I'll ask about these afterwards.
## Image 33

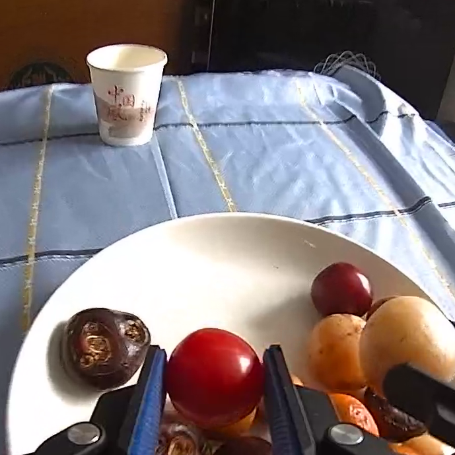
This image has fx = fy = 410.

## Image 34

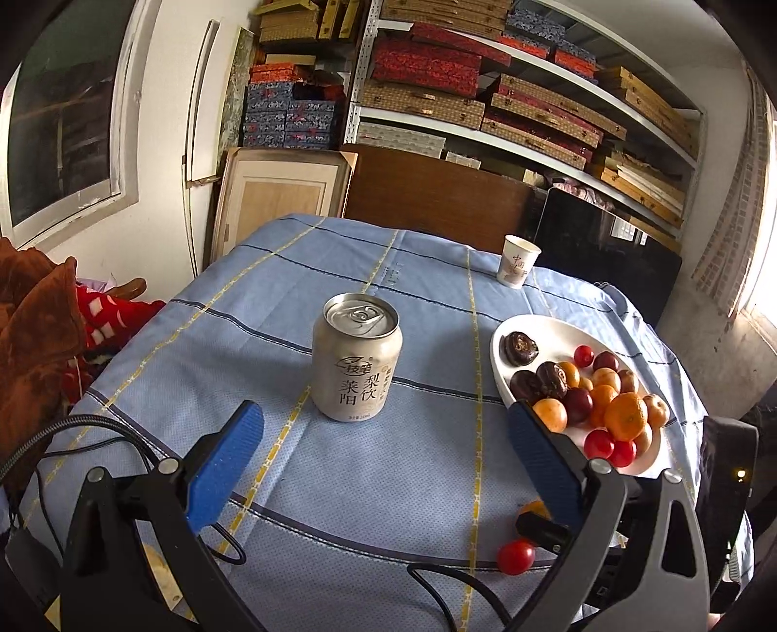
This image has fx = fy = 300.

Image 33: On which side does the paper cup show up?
Left.
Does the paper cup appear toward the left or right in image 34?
Right.
